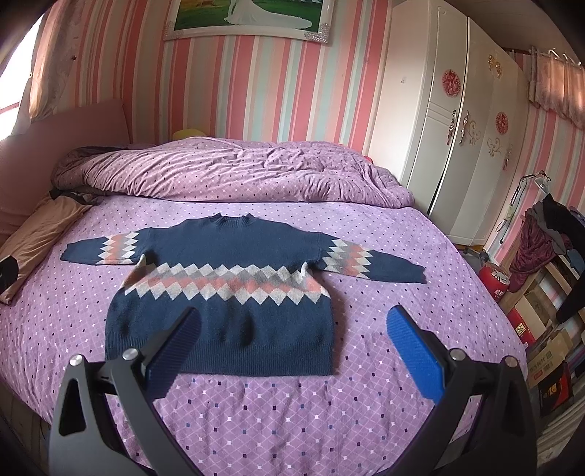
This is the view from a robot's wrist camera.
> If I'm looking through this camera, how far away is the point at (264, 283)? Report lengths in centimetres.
Close to 56.9 cm.
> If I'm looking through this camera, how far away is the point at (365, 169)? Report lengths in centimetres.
Close to 123.6 cm.
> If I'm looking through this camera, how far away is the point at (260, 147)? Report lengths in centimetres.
Close to 123.8 cm.
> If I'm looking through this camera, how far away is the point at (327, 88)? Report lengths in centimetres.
Close to 151.1 cm.
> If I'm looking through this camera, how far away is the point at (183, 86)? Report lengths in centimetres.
Close to 134.9 cm.
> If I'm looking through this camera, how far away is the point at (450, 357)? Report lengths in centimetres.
Close to 6.5 cm.
